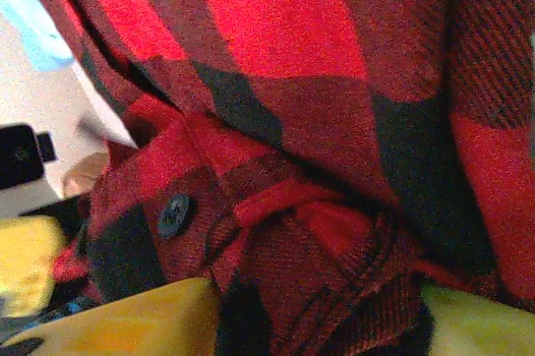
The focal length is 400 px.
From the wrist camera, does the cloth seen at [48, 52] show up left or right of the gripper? Left
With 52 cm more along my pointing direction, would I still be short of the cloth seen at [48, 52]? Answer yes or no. No
